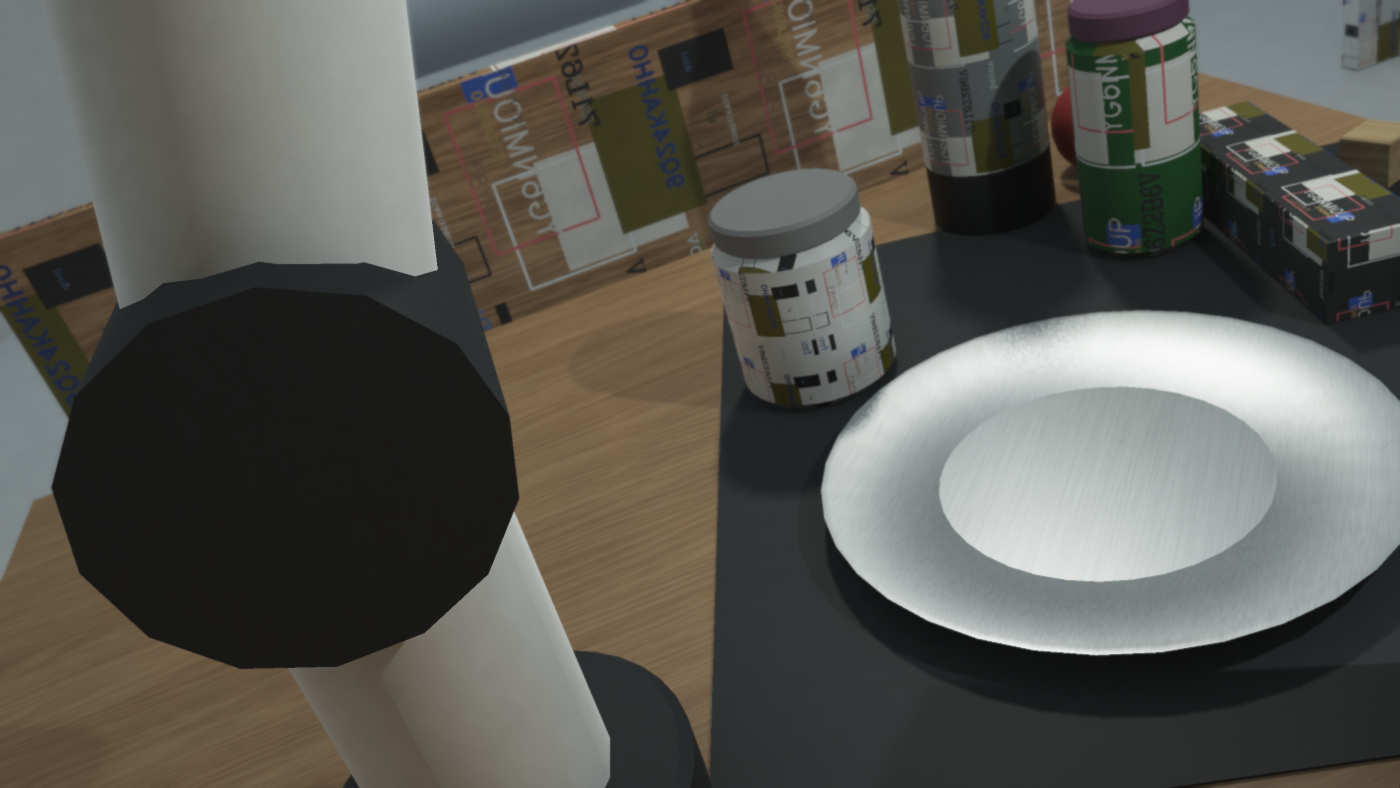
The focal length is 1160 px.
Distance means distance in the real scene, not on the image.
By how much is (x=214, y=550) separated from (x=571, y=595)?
26.8 cm

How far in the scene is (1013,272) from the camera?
2.177ft

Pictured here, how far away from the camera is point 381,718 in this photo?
31.6 centimetres

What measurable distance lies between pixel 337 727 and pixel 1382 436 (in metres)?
0.393

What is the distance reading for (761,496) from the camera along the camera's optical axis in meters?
0.542

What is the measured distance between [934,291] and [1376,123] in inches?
10.19

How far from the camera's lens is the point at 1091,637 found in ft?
1.305

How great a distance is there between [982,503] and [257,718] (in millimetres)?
325

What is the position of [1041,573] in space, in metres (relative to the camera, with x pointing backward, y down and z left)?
(-0.446, 0.069, -0.131)

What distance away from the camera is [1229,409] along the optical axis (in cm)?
50.0

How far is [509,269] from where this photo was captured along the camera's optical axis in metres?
0.936

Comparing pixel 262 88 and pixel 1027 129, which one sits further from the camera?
pixel 1027 129

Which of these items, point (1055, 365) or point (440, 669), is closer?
point (440, 669)

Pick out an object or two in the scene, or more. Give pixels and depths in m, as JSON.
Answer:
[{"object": "box", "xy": [1301, 213], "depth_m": 0.548}]

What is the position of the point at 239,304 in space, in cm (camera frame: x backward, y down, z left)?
(-23.8, -1.8, 9.5)

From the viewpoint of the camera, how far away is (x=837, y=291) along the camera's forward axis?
0.559 m

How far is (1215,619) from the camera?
39.1cm

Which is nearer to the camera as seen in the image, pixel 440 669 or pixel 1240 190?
pixel 440 669
